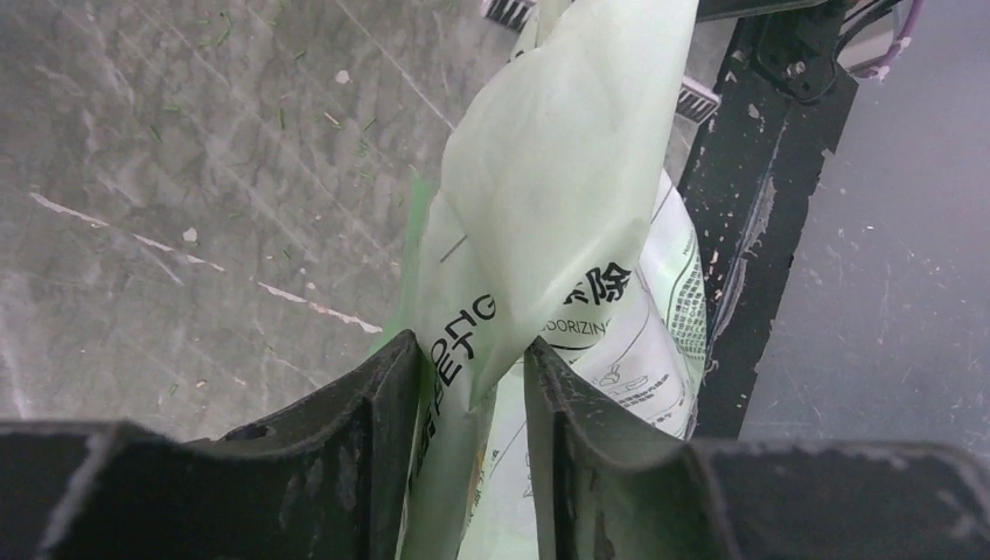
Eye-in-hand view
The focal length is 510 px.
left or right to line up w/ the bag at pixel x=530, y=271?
Hmm, right.

